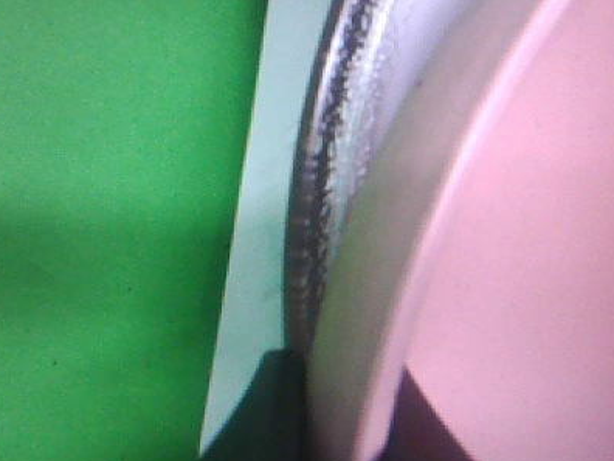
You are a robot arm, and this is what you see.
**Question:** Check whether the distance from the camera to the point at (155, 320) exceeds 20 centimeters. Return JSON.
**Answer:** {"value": false}

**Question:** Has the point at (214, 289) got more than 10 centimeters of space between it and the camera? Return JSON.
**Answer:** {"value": true}

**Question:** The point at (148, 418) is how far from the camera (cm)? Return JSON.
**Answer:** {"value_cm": 16.5}

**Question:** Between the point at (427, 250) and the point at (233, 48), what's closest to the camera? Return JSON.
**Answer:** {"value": "point at (427, 250)"}

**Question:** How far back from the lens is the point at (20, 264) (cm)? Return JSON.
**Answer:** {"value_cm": 14.7}

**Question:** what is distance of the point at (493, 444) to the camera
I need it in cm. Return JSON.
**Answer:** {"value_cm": 14.5}

